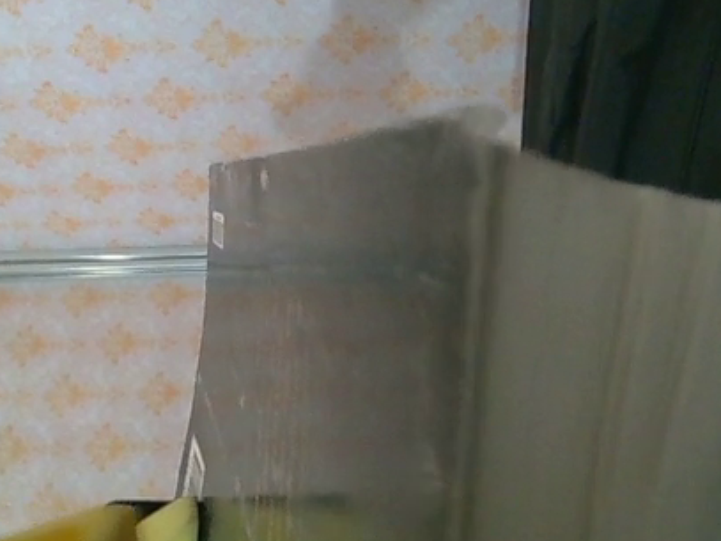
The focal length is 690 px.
camera depth of the bag at (700, 2)	30.9 cm
camera depth of point (564, 61)	40.1 cm
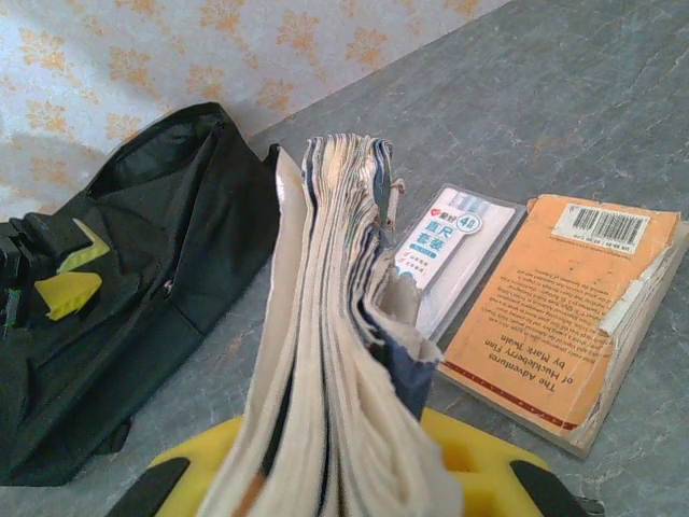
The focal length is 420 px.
camera depth of point (433, 152)	45.8 cm
camera depth of the orange paperback at (560, 307)	29.3 cm
